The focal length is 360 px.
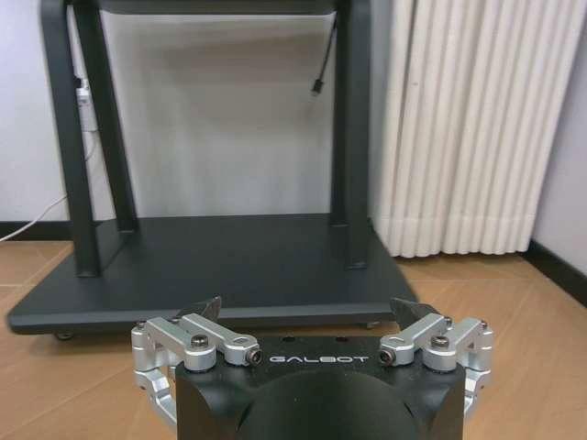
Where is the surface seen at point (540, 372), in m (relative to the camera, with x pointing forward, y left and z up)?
(0.590, -0.419, -0.250)

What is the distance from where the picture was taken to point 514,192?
84.2cm

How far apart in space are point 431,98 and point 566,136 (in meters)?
0.32

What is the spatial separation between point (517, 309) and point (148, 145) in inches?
37.45

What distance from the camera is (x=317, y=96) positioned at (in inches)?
35.37

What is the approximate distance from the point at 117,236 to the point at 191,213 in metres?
0.21

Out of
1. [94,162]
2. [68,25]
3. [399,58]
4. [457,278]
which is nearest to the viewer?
[68,25]

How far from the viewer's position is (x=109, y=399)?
1.782 feet

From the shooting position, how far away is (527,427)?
502 mm

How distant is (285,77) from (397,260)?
540 millimetres

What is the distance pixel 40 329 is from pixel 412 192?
777 mm

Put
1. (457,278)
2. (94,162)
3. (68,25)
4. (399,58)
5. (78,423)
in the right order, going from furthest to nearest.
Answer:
(94,162) → (457,278) → (399,58) → (68,25) → (78,423)

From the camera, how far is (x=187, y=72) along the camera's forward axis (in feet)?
2.87

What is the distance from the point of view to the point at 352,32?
62.1 cm

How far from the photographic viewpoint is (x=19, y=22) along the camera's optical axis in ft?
2.71

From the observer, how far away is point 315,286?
66.6 centimetres

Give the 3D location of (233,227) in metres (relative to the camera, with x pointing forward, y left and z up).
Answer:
(0.915, 0.140, -0.014)

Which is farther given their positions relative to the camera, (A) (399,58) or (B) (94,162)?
(B) (94,162)

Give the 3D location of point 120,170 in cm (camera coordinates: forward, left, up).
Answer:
(82.7, 38.7, 12.1)

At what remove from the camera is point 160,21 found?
830 mm

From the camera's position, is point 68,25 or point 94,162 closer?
point 68,25

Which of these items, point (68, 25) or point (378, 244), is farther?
point (378, 244)

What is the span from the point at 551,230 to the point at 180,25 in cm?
100.1
